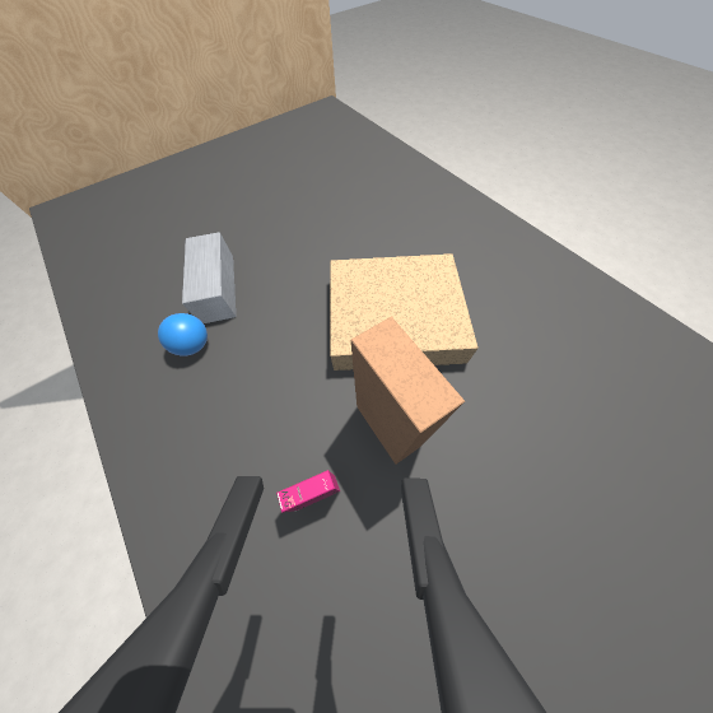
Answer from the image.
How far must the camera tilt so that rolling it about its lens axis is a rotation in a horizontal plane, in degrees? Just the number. 27
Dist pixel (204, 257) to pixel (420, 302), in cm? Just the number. 31.8
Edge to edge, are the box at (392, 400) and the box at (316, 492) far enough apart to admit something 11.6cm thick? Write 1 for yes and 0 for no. 0
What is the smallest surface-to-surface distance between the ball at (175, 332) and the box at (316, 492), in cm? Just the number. 22.3
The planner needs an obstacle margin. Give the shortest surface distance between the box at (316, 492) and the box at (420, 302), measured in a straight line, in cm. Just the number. 13.1
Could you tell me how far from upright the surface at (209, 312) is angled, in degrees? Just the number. 0
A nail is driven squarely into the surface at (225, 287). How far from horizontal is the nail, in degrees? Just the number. 2
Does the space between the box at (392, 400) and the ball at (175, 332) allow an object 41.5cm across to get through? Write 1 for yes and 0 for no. 0
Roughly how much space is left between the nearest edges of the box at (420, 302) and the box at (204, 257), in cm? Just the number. 14.6
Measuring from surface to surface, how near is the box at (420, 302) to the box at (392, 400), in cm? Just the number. 3.3
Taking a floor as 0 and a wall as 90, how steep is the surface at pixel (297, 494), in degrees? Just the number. 0
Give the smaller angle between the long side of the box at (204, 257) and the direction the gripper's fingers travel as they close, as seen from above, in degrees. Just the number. 76
